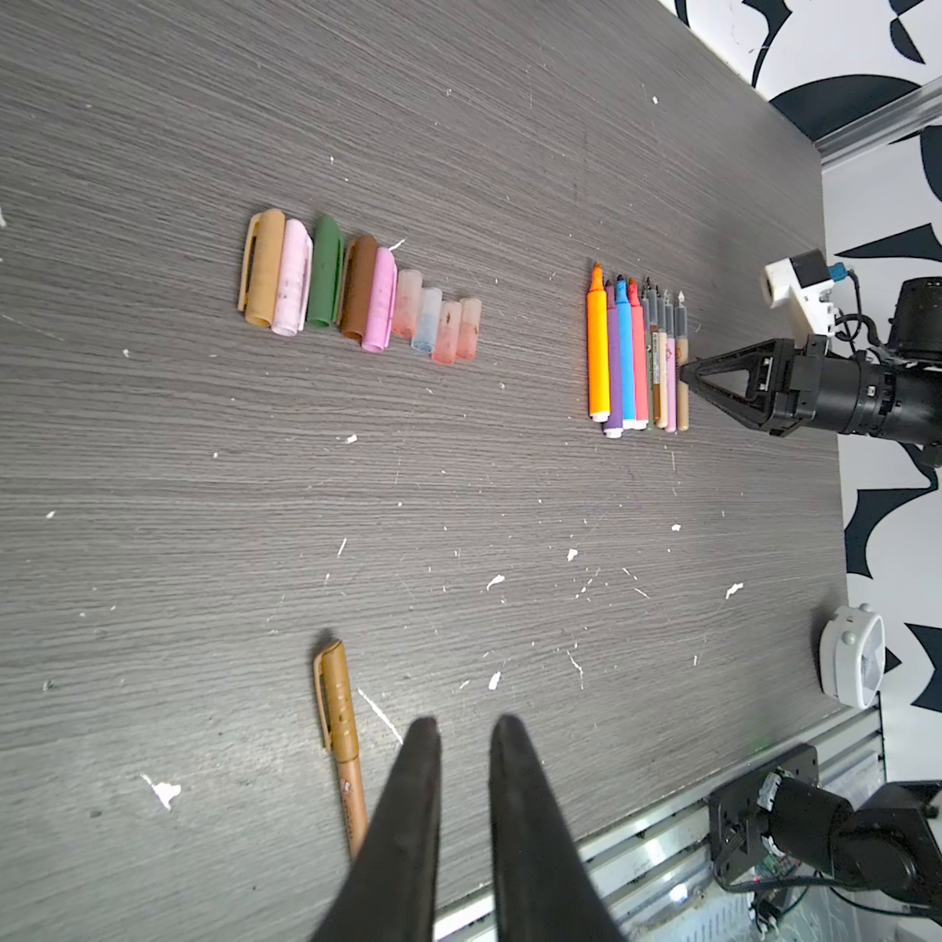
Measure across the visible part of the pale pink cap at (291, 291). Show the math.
Actual size ≈ 6.0 cm
Edges: (286, 336), (301, 223)
Size in pixels = √((301 - 286)² + (336 - 223)²) = 114 px
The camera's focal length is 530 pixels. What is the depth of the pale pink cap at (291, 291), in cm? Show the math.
Distance = focal length × actual size / size in pixels = 530 × 6.0 / 114 = 27.9 cm
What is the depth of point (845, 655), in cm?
59.0
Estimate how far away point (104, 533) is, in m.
0.235
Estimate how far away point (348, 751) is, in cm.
27.9
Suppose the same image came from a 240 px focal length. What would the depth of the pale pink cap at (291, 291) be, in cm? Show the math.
Distance = focal length × actual size / size in pixels = 240 × 6.0 / 114 = 12.6 cm
